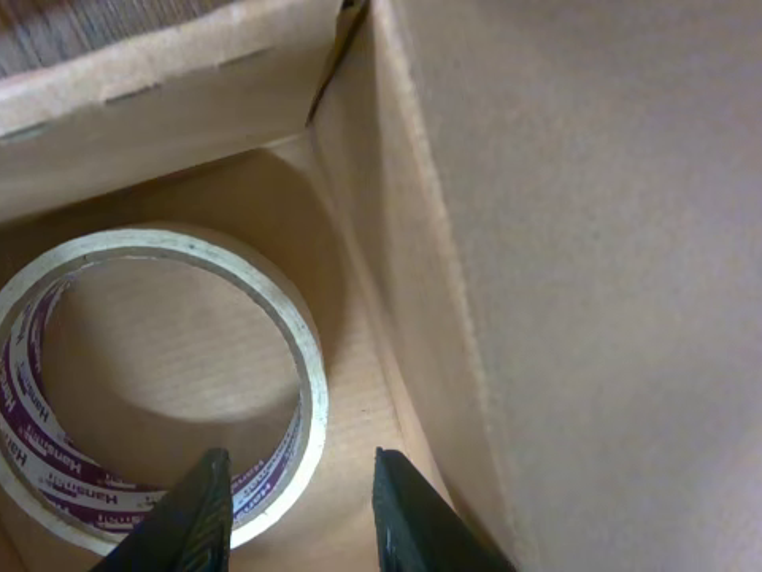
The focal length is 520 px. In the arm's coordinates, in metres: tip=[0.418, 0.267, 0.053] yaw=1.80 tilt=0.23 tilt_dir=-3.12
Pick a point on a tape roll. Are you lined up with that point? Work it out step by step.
Tape roll: at (0, 382)
Going straight down, the gripper lands at: (298, 399)
Gap right in the picture ≈ -0.077 m
Gap up in the picture ≈ 0.001 m
Picture right, in the arm's axes = (cos(yaw), sin(yaw)) = (cos(1.80), sin(1.80)) = (-0.227, 0.974)
Picture up, in the arm's axes = (-sin(yaw), cos(yaw)) = (-0.974, -0.227)
Move = gap right × picture right + gap up × picture up = -0.077 × (-0.227, 0.974) + 0.001 × (-0.974, -0.227) = (0.017, -0.075) m
New position = tip + move = (0.418, 0.267) + (0.017, -0.075) = (0.435, 0.192) m
Length of the move = √(0.017² + (-0.075)²) = 0.077 m
Lined up (within 0.02 m)? 0.077 ≥ 0.02, so no
